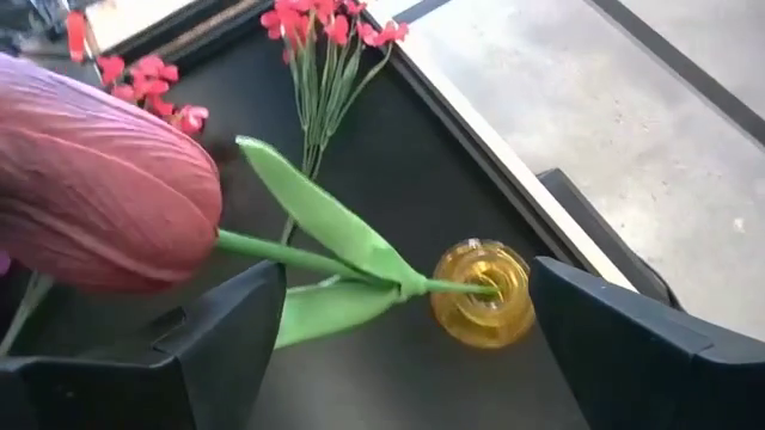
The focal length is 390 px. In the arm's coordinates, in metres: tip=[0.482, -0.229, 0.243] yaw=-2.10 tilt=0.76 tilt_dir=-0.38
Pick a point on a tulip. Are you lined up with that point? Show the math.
Tulip: pixel (110, 185)
Where the gripper would land if lowered vertically: (432, 342)
Gap right in the picture ≈ -0.050 m
Gap up in the picture ≈ 0.004 m
Picture right, in the arm's axes = (cos(yaw), sin(yaw)) = (cos(-2.10), sin(-2.10)) = (-0.505, -0.863)
Picture up, in the arm's axes = (-sin(yaw), cos(yaw)) = (0.863, -0.505)
Move = gap right × picture right + gap up × picture up = -0.050 × (-0.505, -0.863) + 0.004 × (0.863, -0.505) = (0.029, 0.041) m
Target = tip + move = (0.482, -0.229) + (0.029, 0.041) = (0.511, -0.188) m
Distance to move = √(0.029² + 0.041²) = 0.050 m
Lined up (within 0.02 m)? 0.050 ≥ 0.02, so no
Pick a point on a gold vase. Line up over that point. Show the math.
Gold vase: pixel (487, 320)
Where the gripper would land if lowered vertically: (432, 342)
Gap right in the picture ≈ 0.038 m
Gap up in the picture ≈ 0.007 m
Picture right, in the arm's axes = (cos(yaw), sin(yaw)) = (cos(-2.10), sin(-2.10)) = (-0.505, -0.863)
Picture up, in the arm's axes = (-sin(yaw), cos(yaw)) = (0.863, -0.505)
Move = gap right × picture right + gap up × picture up = 0.038 × (-0.505, -0.863) + 0.007 × (0.863, -0.505) = (-0.013, -0.036) m
Target = tip + move = (0.482, -0.229) + (-0.013, -0.036) = (0.469, -0.265) m
Distance to move = √((-0.013)² + (-0.036)²) = 0.038 m
Lined up already (within 0.02 m)? 0.038 ≥ 0.02, so no
